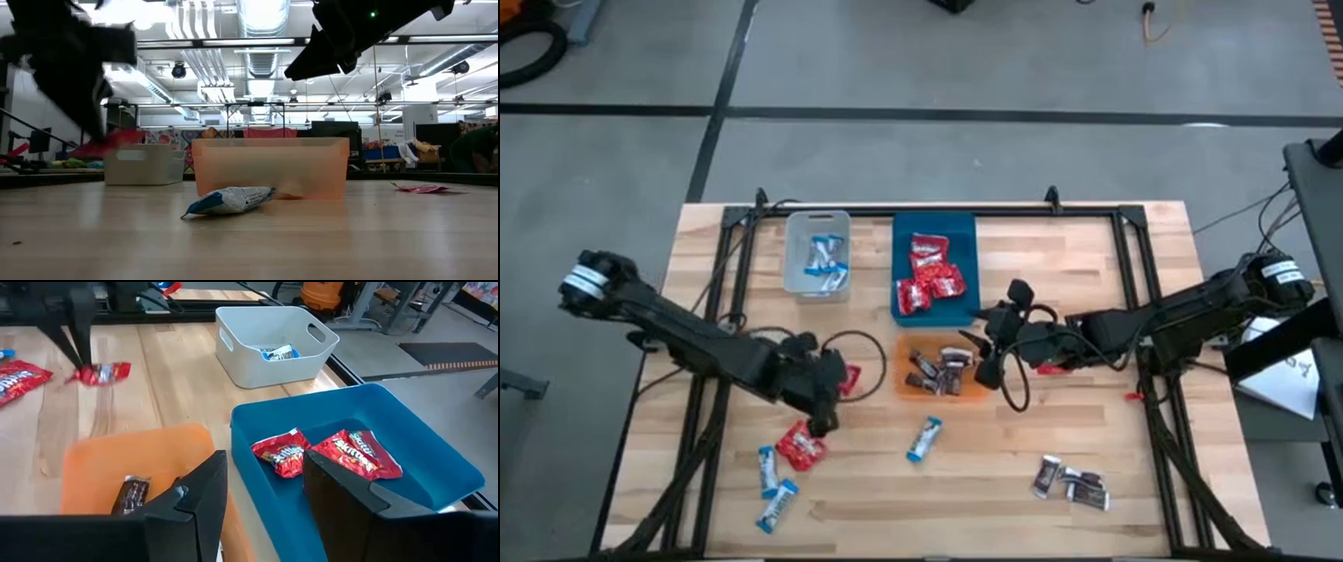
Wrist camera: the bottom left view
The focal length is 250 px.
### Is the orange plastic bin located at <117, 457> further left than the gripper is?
Yes

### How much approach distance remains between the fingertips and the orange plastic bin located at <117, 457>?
0.127 metres

